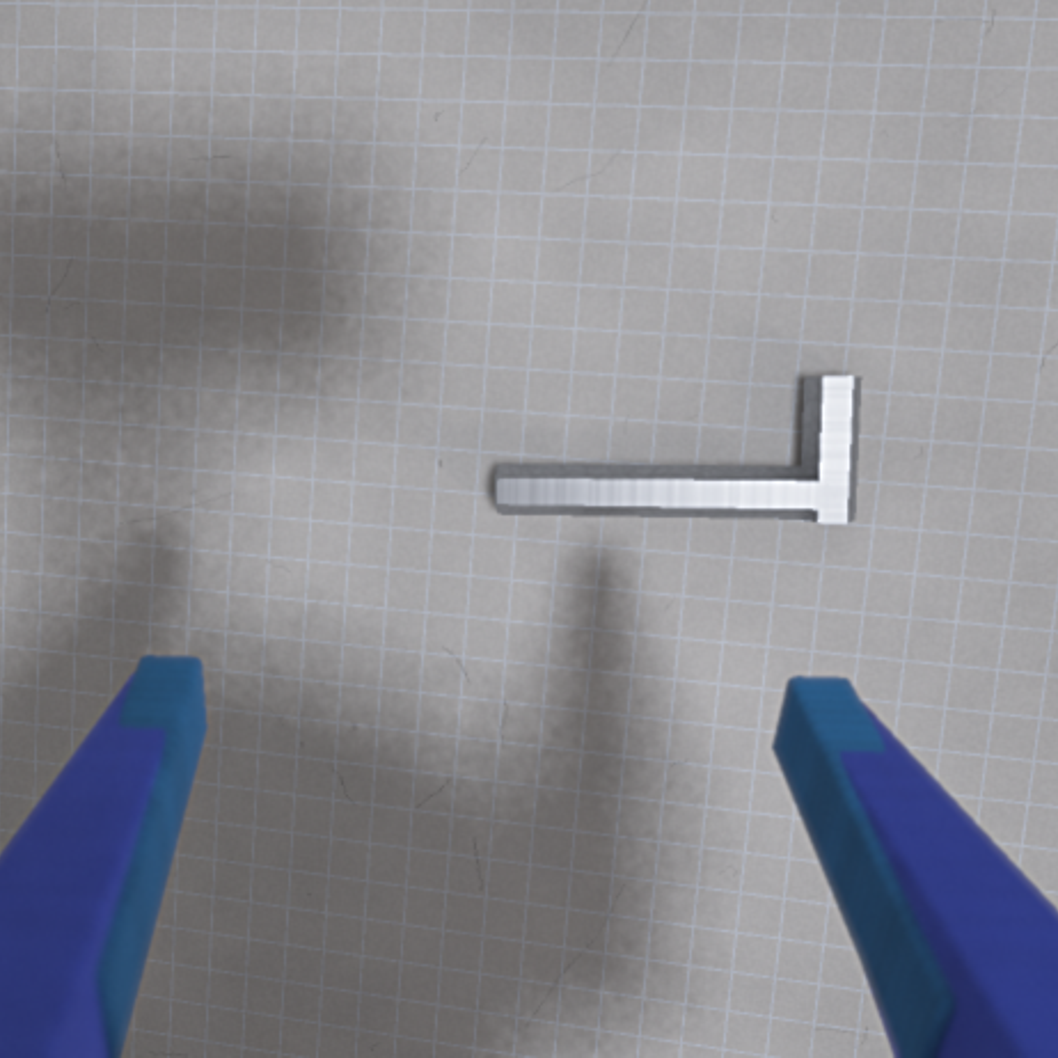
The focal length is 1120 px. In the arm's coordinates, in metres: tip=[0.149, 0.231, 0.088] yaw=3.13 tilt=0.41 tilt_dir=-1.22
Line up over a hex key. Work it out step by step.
Hex key: pixel (711, 484)
Going straight down, the gripper lands at: (530, 564)
Gap right in the image: about 0.032 m
Gap up in the image: about 0.017 m
Image right, in the arm's axes = (cos(yaw), sin(yaw)) = (cos(3.13), sin(3.13)) = (-1.000, 0.012)
Image up, in the arm's axes = (-sin(yaw), cos(yaw)) = (-0.012, -1.000)
Move = gap right * image right + gap up * image up = 0.032 * (-1.000, 0.012) + 0.017 * (-0.012, -1.000) = (-0.032, -0.017) m
Goal = tip + move = (0.149, 0.231) + (-0.032, -0.017) = (0.117, 0.214) m
Distance to move = sqrt((-0.032)^2 + (-0.017)^2) = 0.036 m
Lined up to begin with (within 0.02 m)? 0.036 >= 0.02, so no
